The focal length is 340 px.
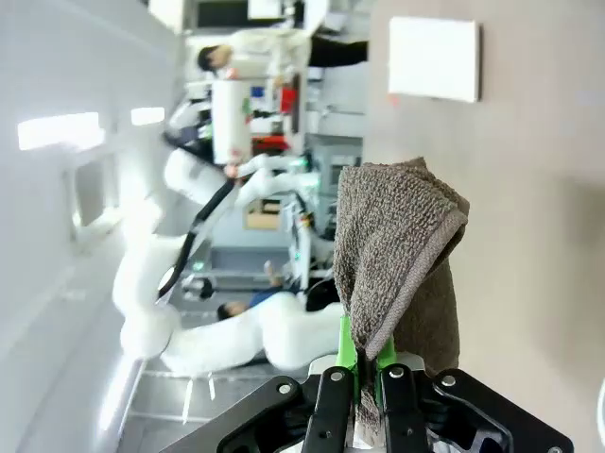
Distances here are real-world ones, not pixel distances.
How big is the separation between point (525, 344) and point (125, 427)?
3.605 m

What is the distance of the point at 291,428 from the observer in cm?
10.3

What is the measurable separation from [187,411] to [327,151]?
2.823m

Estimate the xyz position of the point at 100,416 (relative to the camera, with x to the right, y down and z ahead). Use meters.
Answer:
(-1.767, 1.618, 2.452)

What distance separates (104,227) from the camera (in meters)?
2.910

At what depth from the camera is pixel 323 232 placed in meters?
2.242

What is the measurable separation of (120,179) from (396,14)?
132.27 inches

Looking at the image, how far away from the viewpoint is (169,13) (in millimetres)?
4245

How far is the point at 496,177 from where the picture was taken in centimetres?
33.7

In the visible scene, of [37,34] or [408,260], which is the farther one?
[37,34]

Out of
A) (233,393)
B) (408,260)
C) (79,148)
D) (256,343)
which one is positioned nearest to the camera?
(408,260)

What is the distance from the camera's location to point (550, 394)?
0.232 metres

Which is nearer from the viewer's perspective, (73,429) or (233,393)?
(73,429)

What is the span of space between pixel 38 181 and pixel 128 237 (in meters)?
1.623

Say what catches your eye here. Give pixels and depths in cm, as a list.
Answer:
- towel [398, 237]: 11.5 cm

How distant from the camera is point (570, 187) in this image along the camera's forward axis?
228 millimetres

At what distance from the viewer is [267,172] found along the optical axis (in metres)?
2.137

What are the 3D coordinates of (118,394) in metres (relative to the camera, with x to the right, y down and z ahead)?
(-1.768, 1.557, 2.858)
